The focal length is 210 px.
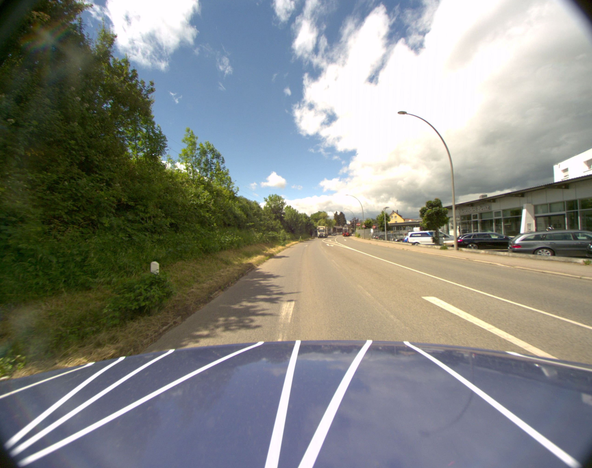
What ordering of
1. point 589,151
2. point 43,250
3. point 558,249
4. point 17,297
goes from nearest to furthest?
point 17,297
point 43,250
point 558,249
point 589,151

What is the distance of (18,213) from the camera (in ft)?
13.2

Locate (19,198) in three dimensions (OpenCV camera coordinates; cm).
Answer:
(-565, -72, 437)

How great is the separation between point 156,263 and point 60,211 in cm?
236

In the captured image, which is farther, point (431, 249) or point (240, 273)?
point (431, 249)

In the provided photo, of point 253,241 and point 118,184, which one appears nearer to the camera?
point 118,184

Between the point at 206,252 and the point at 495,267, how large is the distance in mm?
12763

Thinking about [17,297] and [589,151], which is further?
[589,151]

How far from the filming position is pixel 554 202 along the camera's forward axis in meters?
19.0

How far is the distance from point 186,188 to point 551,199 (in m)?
30.8

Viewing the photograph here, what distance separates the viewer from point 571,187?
17661 mm

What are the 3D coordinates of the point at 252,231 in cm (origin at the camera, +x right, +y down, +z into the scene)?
(-392, -25, 1896)

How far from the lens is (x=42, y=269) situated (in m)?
3.75

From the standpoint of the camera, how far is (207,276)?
767 cm

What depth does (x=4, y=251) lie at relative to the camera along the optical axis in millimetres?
3504

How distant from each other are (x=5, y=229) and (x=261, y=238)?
1647 centimetres

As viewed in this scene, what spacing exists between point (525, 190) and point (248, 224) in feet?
88.7

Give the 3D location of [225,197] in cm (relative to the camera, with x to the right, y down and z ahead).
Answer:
(-598, -306, 1782)

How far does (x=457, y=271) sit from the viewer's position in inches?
328

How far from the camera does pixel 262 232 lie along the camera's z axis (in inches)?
899

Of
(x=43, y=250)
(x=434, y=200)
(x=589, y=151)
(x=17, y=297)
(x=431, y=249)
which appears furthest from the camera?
(x=589, y=151)

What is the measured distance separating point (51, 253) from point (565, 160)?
50565mm

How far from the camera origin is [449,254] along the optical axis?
1313cm
